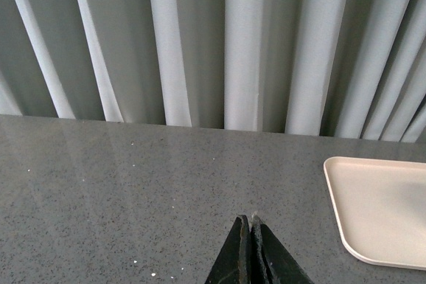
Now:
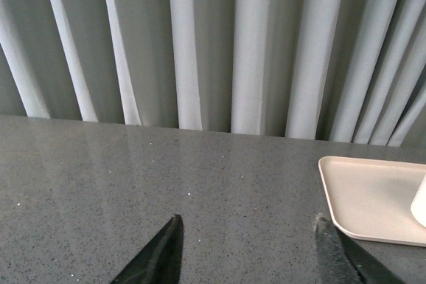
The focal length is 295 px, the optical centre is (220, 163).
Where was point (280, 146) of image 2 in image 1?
[279, 144]
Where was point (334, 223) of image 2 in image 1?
[344, 244]
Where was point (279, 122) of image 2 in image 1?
[278, 117]
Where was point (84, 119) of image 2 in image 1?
[59, 116]
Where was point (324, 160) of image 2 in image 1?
[330, 162]
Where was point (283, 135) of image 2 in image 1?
[283, 130]
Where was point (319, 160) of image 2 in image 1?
[324, 162]
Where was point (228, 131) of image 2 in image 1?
[221, 127]
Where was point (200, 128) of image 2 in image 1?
[189, 124]
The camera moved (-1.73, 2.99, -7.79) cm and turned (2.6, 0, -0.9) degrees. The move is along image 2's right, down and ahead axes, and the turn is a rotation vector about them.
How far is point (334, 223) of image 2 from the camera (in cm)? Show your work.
In image 1: (344, 244)
Lens distortion: small
With the camera's turn undone = (344, 244) rotated by (-2.6, 0, 0.9) degrees = (344, 261)
Disparity in y = 261 - 223 = 38 px
Pixels from centre = 261 - 163 = 98 px
Depth = (focal length × move down - pixels from centre × move ahead) / disparity = (295 × 2.99 - 98 × (-7.79)) / 38 = (882.05 - (-763.42)) / 38 = 1645.47 / 38 = 43.3 cm
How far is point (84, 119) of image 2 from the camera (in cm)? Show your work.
In image 1: (59, 116)
Lens distortion: small
With the camera's turn undone = (59, 116) rotated by (-2.6, 0, 0.9) degrees = (61, 127)
Disparity in x = 61 - 84 = -23 px
Pixels from centre = 61 - 220 = -159 px
Depth = (focal length × move right - pixels from centre × move ahead) / disparity = (295 × (-1.73) - (-159) × (-7.79)) / (-23) = (-510.35 - 1238.61) / (-23) = -1748.96 / (-23) = 76.0 cm
